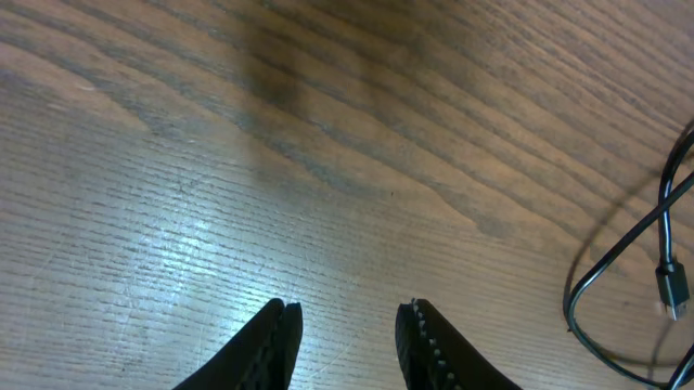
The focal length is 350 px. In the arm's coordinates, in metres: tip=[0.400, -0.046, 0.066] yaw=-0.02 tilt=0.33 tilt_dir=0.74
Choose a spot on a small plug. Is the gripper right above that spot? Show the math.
Small plug: pixel (670, 276)
Where the gripper would land: (308, 230)
Error right in the image ≈ 0.229 m
Error up in the image ≈ -0.045 m
Image right, in the arm's axes = (cos(yaw), sin(yaw)) = (cos(-0.02), sin(-0.02)) = (1.000, -0.020)
Image up, in the arm's axes = (-sin(yaw), cos(yaw)) = (0.020, 1.000)
Move = error right * image right + error up * image up = 0.229 * (1.000, -0.020) + (-0.045) * (0.020, 1.000) = (0.228, -0.050) m
New position = tip + move = (0.400, -0.046) + (0.228, -0.050) = (0.628, -0.096) m
Distance to move = sqrt(0.228^2 + (-0.050)^2) = 0.233 m
Lined up (within 0.02 m)? 0.233 >= 0.02, so no
